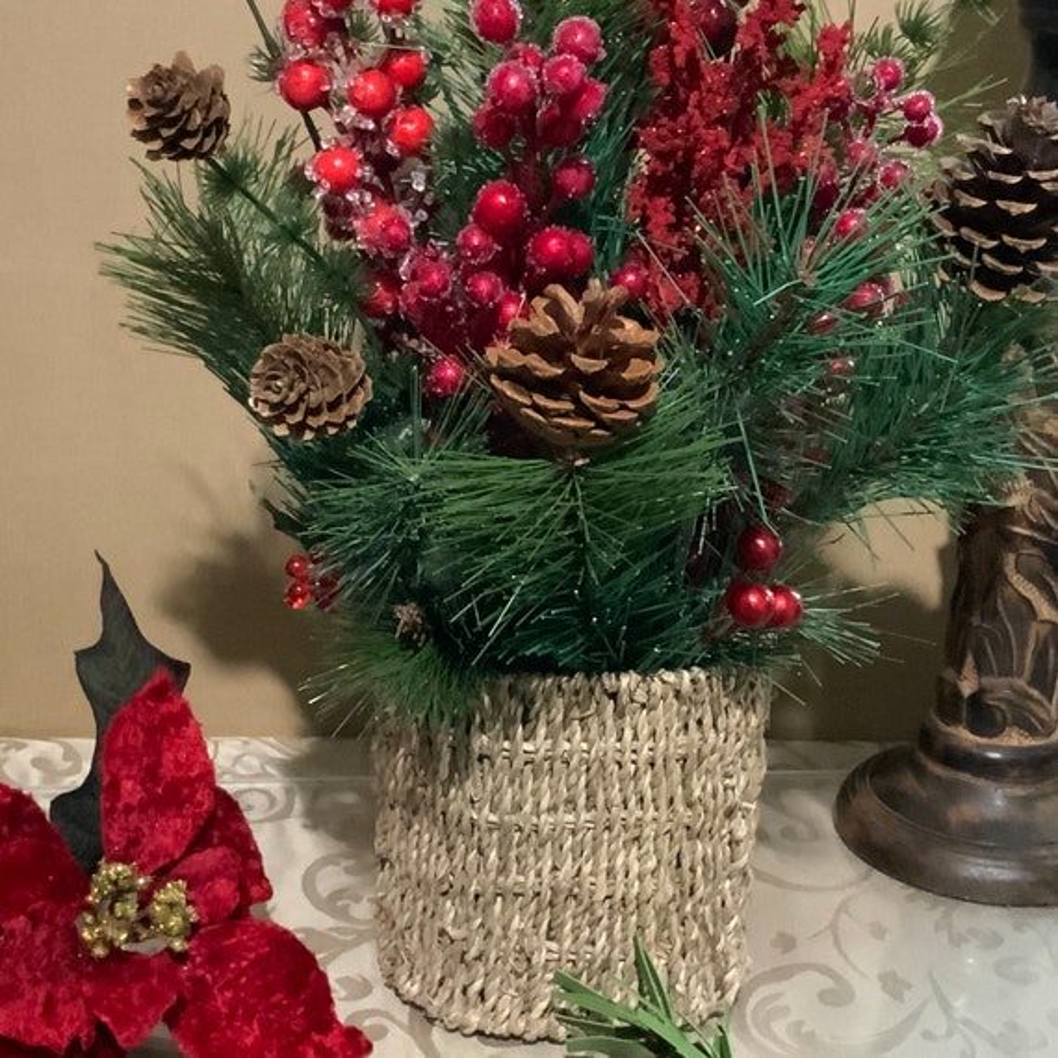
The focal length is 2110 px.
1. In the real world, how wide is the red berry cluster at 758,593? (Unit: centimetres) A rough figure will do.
3
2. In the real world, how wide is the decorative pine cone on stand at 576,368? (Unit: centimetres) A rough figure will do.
6
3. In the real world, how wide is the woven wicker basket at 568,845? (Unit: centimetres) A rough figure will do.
15
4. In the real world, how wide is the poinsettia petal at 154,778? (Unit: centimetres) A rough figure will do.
4
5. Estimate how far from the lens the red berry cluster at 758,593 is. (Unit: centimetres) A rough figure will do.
81
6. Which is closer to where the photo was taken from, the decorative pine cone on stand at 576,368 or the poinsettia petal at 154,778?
decorative pine cone on stand
